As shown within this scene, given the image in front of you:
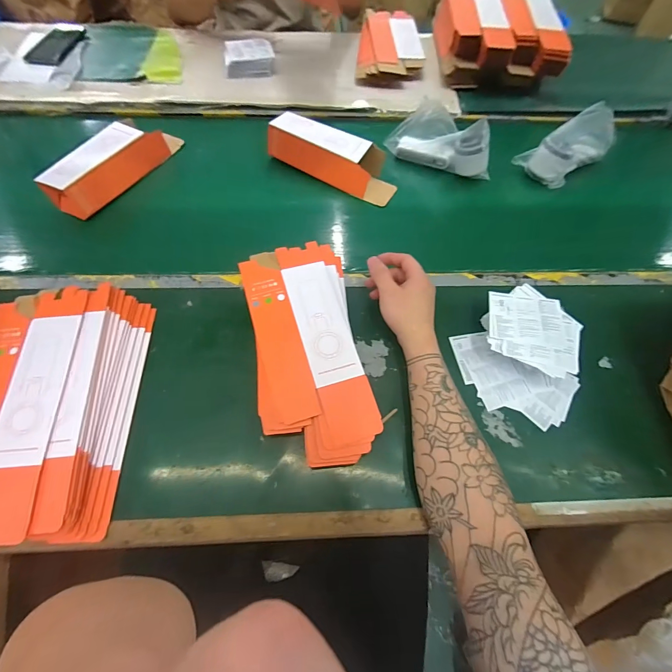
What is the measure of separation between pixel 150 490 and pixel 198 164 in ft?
1.848

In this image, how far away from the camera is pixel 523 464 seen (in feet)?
1.376

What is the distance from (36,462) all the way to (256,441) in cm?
22.3

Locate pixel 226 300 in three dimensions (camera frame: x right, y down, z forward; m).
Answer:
(-0.161, -0.052, 0.505)

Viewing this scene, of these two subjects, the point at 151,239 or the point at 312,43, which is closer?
the point at 151,239

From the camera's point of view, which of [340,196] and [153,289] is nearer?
[153,289]

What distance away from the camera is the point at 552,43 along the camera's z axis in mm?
692

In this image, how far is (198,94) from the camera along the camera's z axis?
2.364 ft

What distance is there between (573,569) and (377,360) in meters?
0.799

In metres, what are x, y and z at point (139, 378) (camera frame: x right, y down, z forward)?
(-0.254, 0.055, 0.446)

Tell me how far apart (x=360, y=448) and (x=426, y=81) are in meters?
0.821

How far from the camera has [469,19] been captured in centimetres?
70.9

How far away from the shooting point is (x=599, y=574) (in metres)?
0.770

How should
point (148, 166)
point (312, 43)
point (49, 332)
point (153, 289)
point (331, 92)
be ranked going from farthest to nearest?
point (312, 43) > point (331, 92) > point (148, 166) > point (153, 289) > point (49, 332)

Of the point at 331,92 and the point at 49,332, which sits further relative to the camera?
the point at 331,92

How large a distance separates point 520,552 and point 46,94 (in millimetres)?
1077

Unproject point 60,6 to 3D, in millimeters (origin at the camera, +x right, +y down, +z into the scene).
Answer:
(-1023, -1225, 1280)

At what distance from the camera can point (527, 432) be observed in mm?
436

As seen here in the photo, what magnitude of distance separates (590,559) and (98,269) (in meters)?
1.207

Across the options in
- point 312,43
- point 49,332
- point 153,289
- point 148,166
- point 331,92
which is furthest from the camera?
point 312,43

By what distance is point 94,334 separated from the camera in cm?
42.6

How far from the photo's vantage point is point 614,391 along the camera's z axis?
0.472 m

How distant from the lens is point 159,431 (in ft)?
1.359
